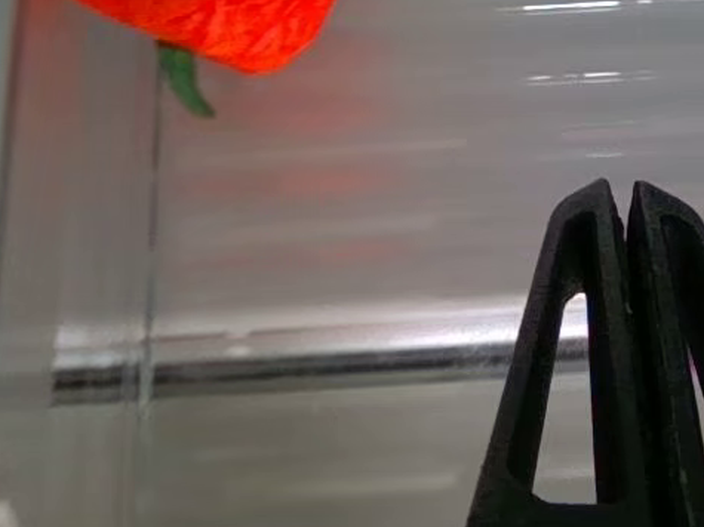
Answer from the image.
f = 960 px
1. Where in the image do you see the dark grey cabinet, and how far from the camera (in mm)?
Not visible.
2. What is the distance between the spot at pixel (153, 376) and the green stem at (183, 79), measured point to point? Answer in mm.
86 millimeters.
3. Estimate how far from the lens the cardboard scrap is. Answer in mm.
Cardboard scrap not found.
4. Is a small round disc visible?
No.
